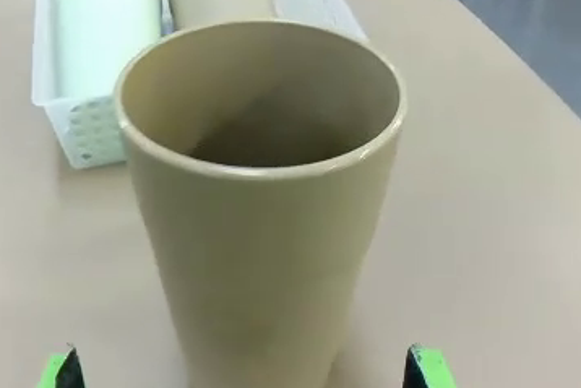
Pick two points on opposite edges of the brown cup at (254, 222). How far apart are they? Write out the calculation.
Real span ≈ 7.2 cm
Endpoints: (134, 192), (366, 250)
Span in the image = √((366 - 134)² + (250 - 192)²) = 239 px
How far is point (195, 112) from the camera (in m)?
0.21
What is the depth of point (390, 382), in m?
0.27
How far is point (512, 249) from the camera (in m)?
0.33
